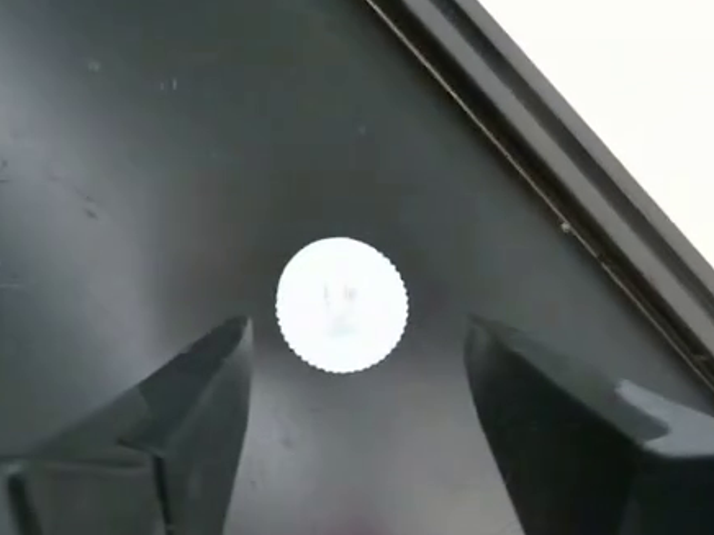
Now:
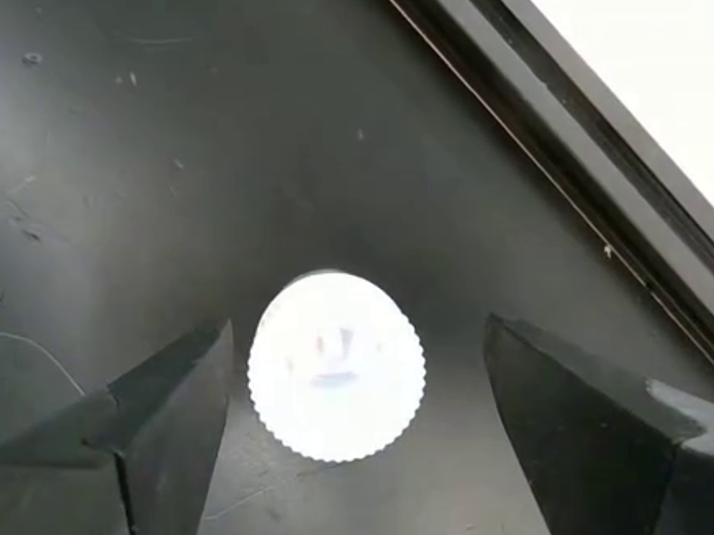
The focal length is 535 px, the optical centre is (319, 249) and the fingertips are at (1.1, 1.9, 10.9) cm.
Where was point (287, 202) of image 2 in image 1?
[302, 183]
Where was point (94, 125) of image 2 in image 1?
[141, 123]
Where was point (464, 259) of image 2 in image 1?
[447, 231]
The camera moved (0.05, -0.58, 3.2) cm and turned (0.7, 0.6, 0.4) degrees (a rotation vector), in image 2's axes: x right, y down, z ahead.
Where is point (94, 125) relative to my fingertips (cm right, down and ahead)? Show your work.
Match in image 1: (141, 123)
Lens distortion: small
Corrected for the turn = (141, 123) rotated by (-0.7, -0.6, -0.4) degrees = (134, 131)
Shift in x = 134 − 94 = 40 px
Pixels from centre = 134 − 319 = -185 px
Depth = (focal length × move right − pixels from centre × move ahead) ÷ shift = (535 × 0.05 − (-185) × 3.2) ÷ 40 = (26.75 − (-592)) ÷ 40 = 618.75 ÷ 40 = 15.5 cm
Right of the camera = (x − centre x) × depth ÷ focal length = (94 − 319) × 15.5 ÷ 535 = -6.5 cm
Down from the camera = (y − centre y) × depth ÷ focal length = (125 − 249) × 15.5 ÷ 535 = -3.6 cm
Offset = (right, down, depth) − fingertips = (-6.5, -3.6, 15.5) − (1.1, 1.9, 10.9) = (-7.6, -5.5, 4.6) cm
Between the fingers? no
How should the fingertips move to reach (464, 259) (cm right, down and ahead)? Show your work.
Match in image 1: (447, 231)
Lens distortion: small
Corrected for the turn = (447, 231) rotated by (-0.7, -0.6, -0.4) degrees = (441, 237)
Shift in x = 441 − 464 = -23 px
Pixels from centre = 441 − 319 = 122 px
Depth = (focal length × move right − pixels from centre × move ahead) ÷ shift = (535 × 0.05 − 122 × 3.2) ÷ (-23) = (26.75 − 390.4) ÷ (-23) = -363.65 ÷ (-23) = 15.8 cm
Right of the camera = (x − centre x) × depth ÷ focal length = (464 − 319) × 15.8 ÷ 535 = 4.3 cm
Down from the camera = (y − centre y) × depth ÷ focal length = (259 − 249) × 15.8 ÷ 535 = 0.3 cm
Offset = (right, down, depth) − fingertips = (4.3, 0.3, 15.8) − (1.1, 1.9, 10.9) = (3.2, -1.6, 4.9) cm
Between the fingers? no
